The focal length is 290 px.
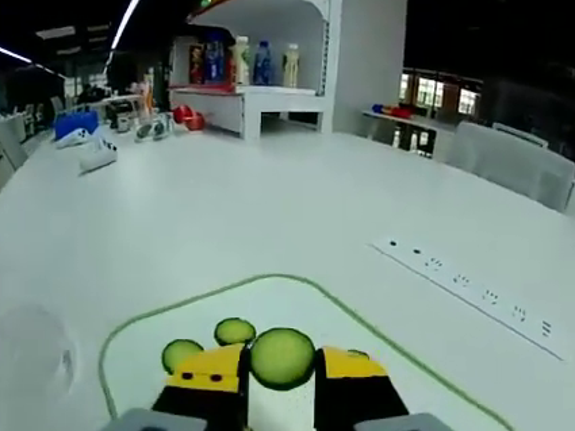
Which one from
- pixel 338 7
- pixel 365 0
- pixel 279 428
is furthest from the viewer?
pixel 365 0

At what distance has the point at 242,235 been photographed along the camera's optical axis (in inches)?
13.65

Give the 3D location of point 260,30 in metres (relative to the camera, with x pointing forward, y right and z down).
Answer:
(1.091, -0.116, -0.840)

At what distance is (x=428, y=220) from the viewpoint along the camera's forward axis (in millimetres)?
418

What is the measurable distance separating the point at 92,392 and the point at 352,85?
2.852 metres

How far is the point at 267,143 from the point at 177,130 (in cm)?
40.8

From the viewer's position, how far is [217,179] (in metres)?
0.522

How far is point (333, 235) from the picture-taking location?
36.1cm

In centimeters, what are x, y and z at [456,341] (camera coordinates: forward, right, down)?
(20.3, 15.1, 11.2)

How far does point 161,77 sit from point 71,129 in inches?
221.49

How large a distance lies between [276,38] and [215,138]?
1.869 feet

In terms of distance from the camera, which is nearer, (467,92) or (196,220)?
(196,220)

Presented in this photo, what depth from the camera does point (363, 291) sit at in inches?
10.46

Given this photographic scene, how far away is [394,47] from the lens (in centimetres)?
272.9

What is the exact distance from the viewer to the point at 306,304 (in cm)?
24.0

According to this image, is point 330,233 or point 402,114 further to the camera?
point 402,114

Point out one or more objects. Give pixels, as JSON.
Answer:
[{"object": "petri dish", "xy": [29, 356]}]

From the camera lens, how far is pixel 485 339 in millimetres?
199
